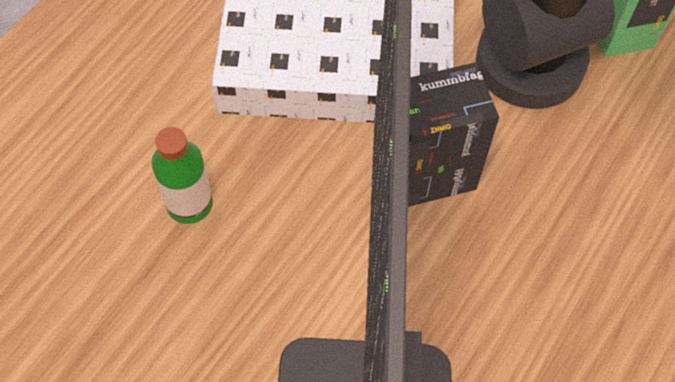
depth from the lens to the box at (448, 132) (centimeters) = 85.0
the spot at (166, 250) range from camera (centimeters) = 94.5
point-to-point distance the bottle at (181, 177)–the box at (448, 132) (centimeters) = 26.3
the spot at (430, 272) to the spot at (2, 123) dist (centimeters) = 51.1
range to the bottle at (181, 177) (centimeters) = 87.5
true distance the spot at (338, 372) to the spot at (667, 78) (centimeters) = 52.9
